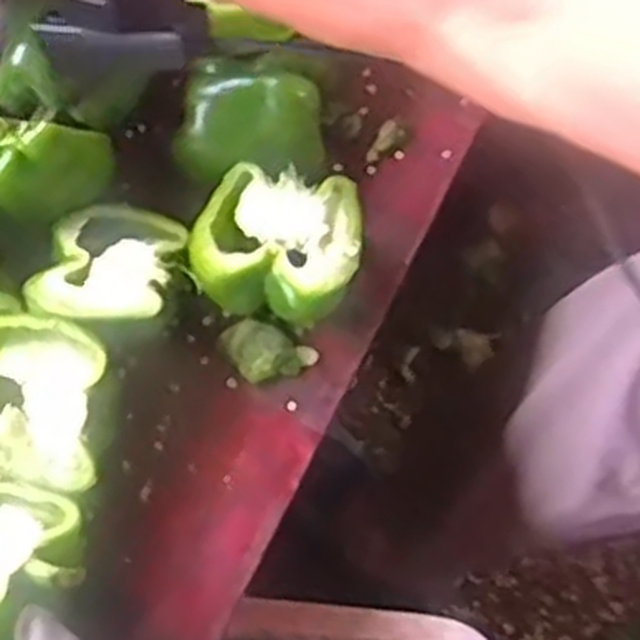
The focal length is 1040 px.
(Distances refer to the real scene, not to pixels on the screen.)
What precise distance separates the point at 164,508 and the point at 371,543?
0.342 meters

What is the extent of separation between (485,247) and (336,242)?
16.05 inches

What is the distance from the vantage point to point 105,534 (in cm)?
49.8

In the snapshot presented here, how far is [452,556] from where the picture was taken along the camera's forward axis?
853 millimetres

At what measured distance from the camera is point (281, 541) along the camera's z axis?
796 millimetres

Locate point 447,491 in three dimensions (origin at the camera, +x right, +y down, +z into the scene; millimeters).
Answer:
(108, 146, 889)

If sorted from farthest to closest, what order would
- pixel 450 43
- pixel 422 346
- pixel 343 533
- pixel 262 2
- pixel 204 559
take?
pixel 422 346 > pixel 343 533 > pixel 204 559 > pixel 262 2 > pixel 450 43

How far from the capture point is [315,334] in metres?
0.536

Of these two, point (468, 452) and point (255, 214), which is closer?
point (255, 214)

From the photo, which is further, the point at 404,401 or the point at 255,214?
the point at 404,401

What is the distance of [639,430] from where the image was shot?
56.0 cm

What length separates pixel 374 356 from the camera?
901mm

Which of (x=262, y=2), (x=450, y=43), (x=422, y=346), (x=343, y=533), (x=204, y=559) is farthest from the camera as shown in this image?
(x=422, y=346)

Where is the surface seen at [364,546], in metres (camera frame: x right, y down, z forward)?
(0.035, 0.178, 0.816)

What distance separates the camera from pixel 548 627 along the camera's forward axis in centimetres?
85.5

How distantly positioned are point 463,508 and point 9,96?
52.9 centimetres

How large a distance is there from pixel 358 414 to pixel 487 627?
0.203 metres

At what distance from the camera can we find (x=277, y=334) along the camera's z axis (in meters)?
0.533

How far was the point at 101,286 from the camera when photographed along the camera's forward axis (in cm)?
50.2

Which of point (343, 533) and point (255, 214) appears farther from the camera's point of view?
point (343, 533)

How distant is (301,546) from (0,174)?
41.5 centimetres

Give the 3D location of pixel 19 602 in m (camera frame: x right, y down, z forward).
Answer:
(-0.127, 0.120, 0.434)

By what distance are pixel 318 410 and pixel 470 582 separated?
0.387m
